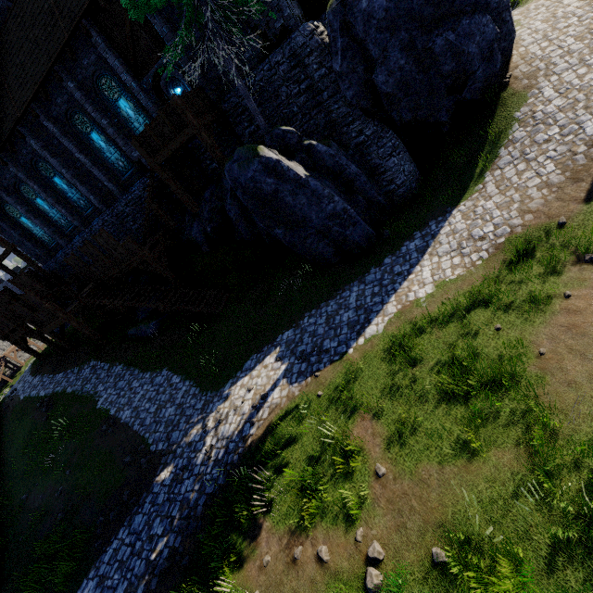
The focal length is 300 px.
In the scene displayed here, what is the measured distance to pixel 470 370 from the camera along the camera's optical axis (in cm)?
709

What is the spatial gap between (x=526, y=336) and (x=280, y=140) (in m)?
11.1

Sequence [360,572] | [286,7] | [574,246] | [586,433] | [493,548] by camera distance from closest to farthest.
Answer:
[493,548] → [586,433] → [360,572] → [574,246] → [286,7]

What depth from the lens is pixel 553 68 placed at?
36.1ft

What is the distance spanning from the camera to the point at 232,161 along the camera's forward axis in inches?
477

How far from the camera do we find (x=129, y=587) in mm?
8273

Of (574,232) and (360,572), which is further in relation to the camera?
(574,232)

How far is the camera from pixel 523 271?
7898 mm

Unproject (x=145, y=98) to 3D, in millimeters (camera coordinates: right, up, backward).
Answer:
(-7510, 9867, -14789)

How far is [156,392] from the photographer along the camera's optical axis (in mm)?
14242

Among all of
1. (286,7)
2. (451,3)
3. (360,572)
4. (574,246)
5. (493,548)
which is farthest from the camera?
(286,7)

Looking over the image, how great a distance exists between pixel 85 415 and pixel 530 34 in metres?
27.3

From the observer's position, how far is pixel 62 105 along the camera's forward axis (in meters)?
16.1

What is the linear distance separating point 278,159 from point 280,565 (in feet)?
39.5

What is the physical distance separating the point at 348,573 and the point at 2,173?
93.3ft

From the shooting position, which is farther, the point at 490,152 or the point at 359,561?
the point at 490,152

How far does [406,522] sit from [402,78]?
1372 cm

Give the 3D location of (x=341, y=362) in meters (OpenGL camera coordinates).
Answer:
(1.45, -2.14, -9.57)

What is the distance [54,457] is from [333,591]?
16092mm

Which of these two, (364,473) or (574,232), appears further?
(574,232)

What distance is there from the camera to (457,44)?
10391 mm

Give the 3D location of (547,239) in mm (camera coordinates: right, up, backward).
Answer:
(6941, 1578, -8211)

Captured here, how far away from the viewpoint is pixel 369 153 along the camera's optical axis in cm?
1352
